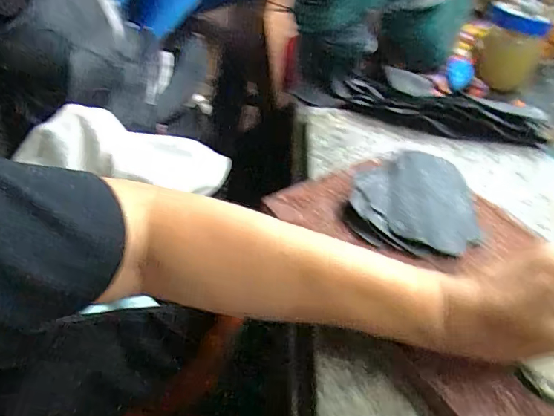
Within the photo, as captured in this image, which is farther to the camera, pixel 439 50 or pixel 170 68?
pixel 170 68

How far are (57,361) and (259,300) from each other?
31.6cm

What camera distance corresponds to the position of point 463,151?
502 millimetres

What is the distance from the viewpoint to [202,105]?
0.983 meters

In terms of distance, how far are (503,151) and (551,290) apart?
0.299m

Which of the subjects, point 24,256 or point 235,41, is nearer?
point 24,256

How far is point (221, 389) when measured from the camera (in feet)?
1.747

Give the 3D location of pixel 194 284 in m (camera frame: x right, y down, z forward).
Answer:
(-0.056, 0.053, 0.311)

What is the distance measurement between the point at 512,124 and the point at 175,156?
0.435 meters

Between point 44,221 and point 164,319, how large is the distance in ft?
1.041

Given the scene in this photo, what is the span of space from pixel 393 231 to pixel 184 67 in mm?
693

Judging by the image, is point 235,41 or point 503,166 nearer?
point 503,166

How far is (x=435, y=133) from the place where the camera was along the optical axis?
52.1cm

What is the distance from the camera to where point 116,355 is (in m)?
0.521

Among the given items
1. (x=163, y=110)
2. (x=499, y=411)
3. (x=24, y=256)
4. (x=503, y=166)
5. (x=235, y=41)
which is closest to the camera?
(x=24, y=256)

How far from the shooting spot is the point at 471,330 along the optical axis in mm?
267

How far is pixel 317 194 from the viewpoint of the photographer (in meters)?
0.406

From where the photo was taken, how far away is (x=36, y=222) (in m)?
0.240

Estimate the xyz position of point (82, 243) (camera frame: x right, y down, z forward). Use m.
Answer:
(-0.110, 0.020, 0.256)

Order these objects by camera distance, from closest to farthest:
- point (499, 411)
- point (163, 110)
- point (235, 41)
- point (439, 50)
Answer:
1. point (499, 411)
2. point (439, 50)
3. point (163, 110)
4. point (235, 41)

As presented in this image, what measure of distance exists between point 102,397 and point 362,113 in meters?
0.446

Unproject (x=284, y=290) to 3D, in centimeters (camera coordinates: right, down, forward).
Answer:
(0.5, 5.5, 30.2)

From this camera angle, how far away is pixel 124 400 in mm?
520
